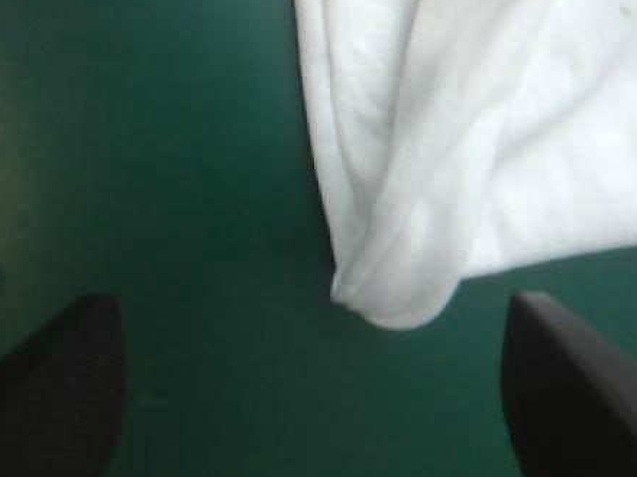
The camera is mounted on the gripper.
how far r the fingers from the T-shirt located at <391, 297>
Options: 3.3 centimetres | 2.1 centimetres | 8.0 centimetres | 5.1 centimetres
5.1 centimetres
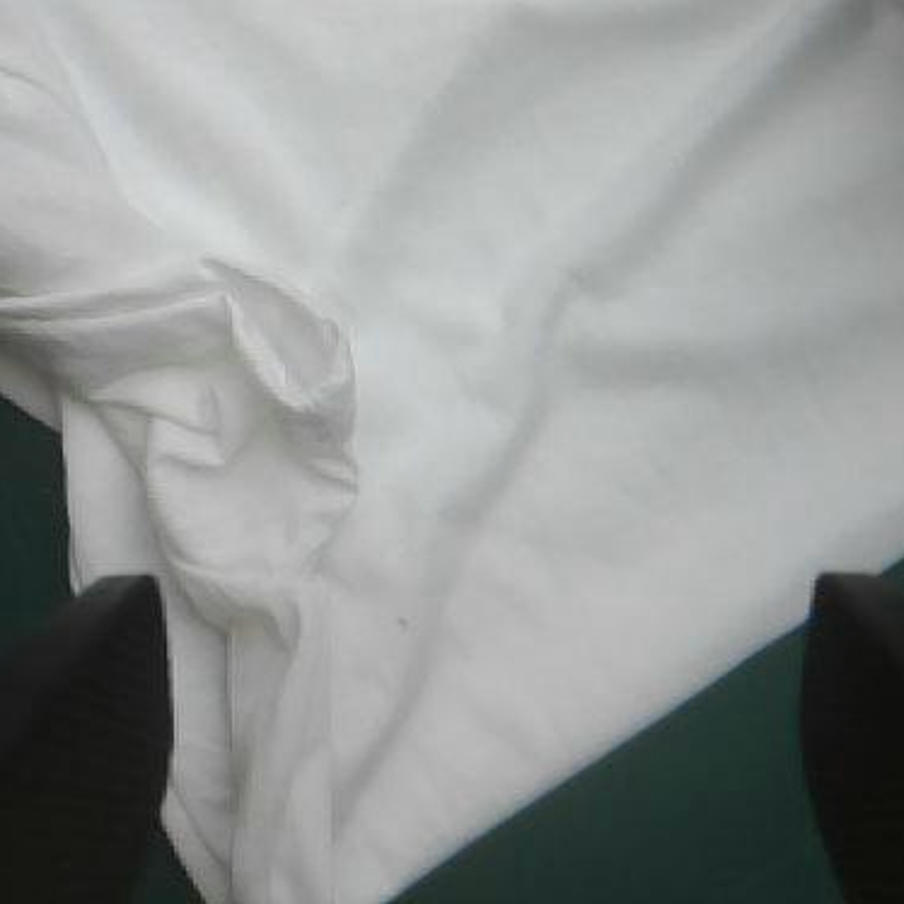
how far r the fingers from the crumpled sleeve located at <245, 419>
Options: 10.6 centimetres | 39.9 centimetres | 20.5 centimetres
20.5 centimetres
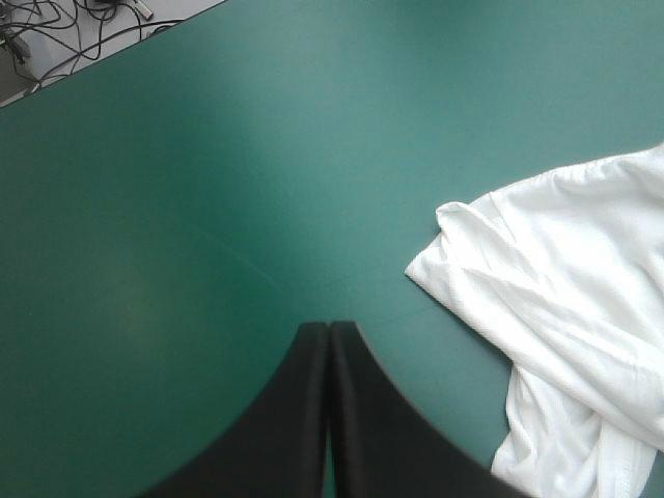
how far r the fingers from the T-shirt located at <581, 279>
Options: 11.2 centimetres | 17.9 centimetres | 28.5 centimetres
28.5 centimetres
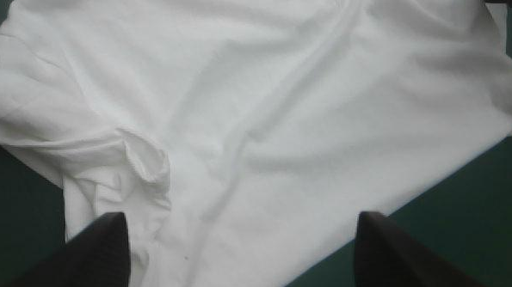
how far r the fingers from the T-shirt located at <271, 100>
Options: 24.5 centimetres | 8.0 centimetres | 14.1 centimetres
24.5 centimetres
